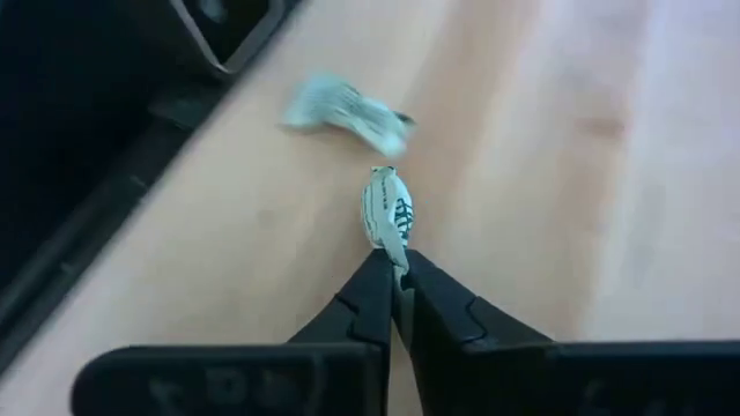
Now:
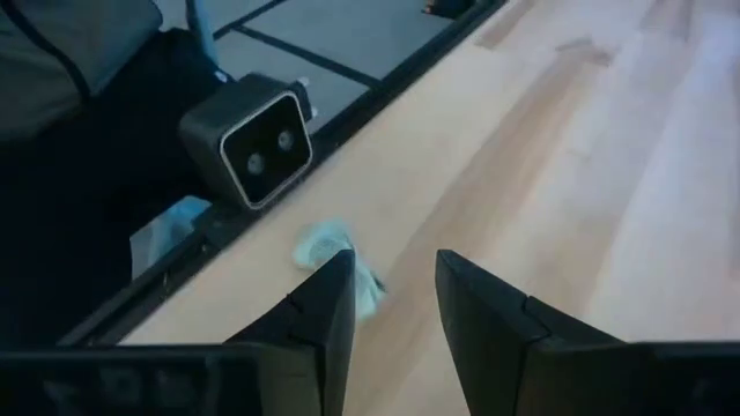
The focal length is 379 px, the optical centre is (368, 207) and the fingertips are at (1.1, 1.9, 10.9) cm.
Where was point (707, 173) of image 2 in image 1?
out of view
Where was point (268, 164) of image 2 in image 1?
[228, 7]
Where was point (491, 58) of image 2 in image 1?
out of view
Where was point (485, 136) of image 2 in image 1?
out of view
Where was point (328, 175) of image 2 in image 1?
[302, 24]
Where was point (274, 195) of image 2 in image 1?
[248, 55]
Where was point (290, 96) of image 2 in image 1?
out of view
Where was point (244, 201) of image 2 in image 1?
[212, 63]
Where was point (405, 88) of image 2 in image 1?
out of view
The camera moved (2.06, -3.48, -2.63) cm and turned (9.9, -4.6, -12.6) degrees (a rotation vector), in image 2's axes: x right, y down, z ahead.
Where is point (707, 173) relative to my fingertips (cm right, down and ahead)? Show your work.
In image 1: out of view, so can't triangulate
Depth by eye ~ 19.3 cm
Right of the camera ~ 17.5 cm
Down from the camera ~ -1.7 cm
Offset = (right, down, depth) - fingertips = (17.5, -1.7, 19.3) - (1.1, 1.9, 10.9) = (16.4, -3.6, 8.4) cm
Between the fingers? no
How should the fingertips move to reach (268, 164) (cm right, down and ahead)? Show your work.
In image 1: (228, 7)
Lens distortion: small
Corrected for the turn = (228, 7) rotated by (-9.9, 4.6, 12.6) degrees = (306, 68)
Shift in y = 68 - 164 = -96 px
Pixels from centre = 68 - 207 = -139 px
Depth = (focal length * move down - pixels from centre * move ahead) / shift = (379 * (-3.48) - (-139) * (-2.63)) / (-96) = (-1318.92 - 365.57) / (-96) = -1684.49 / (-96) = 17.5 cm
Right of the camera = (x - centre x) * depth / focal length = (268 - 368) * 17.5 / 379 = -4.6 cm
Down from the camera = (y - centre y) * depth / focal length = (164 - 207) * 17.5 / 379 = -2.0 cm
Offset = (right, down, depth) - fingertips = (-4.6, -2.0, 17.5) - (1.1, 1.9, 10.9) = (-5.7, -3.9, 6.6) cm
Between the fingers? no
